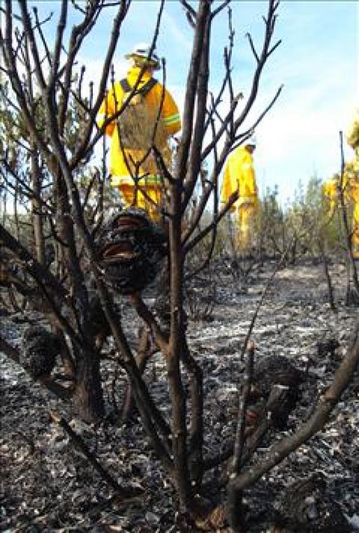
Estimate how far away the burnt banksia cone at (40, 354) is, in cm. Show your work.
Edges: (40, 326), (40, 378)
True size ≈ 14.4 cm
Size in the image = 378 − 326 = 52 px
Focal length ≈ 600 px
Distance = focal length × true size ÷ size in the image = 600 × 14.4 ÷ 52 = 166.2 cm
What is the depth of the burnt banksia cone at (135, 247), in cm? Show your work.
Edges: (130, 209), (130, 295)
True size ≈ 16.2 cm
Size in the image = 295 − 209 = 86 px
Distance = focal length × true size ÷ size in the image = 600 × 16.2 ÷ 86 = 113.0 cm
